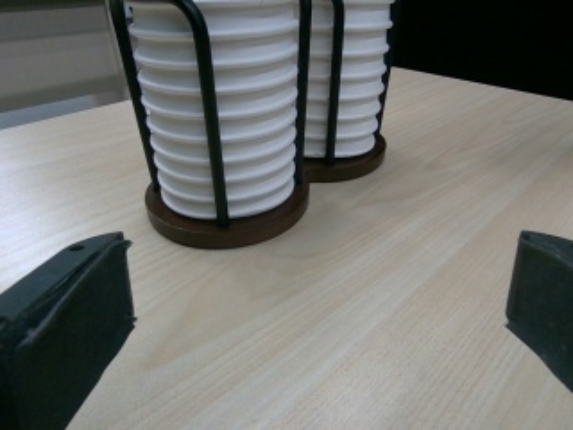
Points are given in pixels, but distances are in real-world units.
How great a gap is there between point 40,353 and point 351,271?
160 millimetres

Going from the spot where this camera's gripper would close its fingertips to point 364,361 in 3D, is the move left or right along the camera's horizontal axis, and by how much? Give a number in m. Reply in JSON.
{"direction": "right", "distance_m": 0.022}

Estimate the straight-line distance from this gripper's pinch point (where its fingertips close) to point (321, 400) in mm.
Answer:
69

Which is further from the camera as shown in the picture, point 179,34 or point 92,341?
point 179,34

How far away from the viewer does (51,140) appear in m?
0.363

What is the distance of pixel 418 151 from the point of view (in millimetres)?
330

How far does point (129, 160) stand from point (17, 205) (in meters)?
0.088

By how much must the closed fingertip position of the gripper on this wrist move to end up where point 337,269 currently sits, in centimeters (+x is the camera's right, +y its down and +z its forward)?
(1.7, 2.1, 9.2)

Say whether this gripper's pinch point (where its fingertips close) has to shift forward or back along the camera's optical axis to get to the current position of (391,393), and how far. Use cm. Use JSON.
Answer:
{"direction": "forward", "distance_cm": 3.2}

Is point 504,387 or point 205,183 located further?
point 205,183

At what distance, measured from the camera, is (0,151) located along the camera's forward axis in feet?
1.125

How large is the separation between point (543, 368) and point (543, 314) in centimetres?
11.3

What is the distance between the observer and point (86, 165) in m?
0.314

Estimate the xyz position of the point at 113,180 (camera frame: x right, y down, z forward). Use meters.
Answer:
(-0.130, -0.026, 0.292)

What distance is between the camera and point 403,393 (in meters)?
0.146

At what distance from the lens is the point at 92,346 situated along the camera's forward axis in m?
0.074

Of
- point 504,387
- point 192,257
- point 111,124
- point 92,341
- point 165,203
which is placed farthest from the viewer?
point 111,124

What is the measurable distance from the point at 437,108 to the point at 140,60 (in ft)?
1.107

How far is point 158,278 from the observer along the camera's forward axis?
0.201 meters

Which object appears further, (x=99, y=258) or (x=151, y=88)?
(x=151, y=88)

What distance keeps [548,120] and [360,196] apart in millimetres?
259

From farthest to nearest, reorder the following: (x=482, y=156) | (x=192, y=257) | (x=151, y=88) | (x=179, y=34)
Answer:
(x=482, y=156) → (x=192, y=257) → (x=151, y=88) → (x=179, y=34)

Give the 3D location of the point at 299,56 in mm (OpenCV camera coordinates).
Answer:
(8, -91, 222)

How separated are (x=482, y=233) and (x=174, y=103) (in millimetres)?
189

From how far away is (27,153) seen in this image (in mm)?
337

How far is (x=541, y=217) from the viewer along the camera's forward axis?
0.245 meters

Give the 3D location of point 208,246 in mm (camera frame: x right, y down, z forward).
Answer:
(-44, 17, 218)
